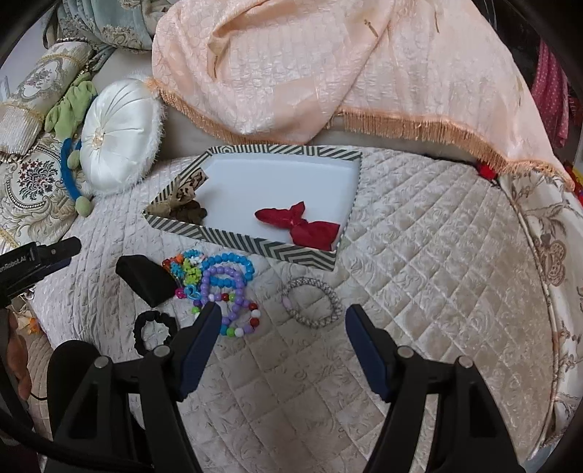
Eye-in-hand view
**Checking: how far is the point at (93, 256) from my camera right now?**
The camera is 13.5 inches from the point at (93, 256).

**Of the point at (155, 223) and the point at (106, 363), which has the smaller depth?**
The point at (106, 363), I think.

**What's the z-distance of the point at (155, 153) from the camera?**
Maybe 18.6 inches.

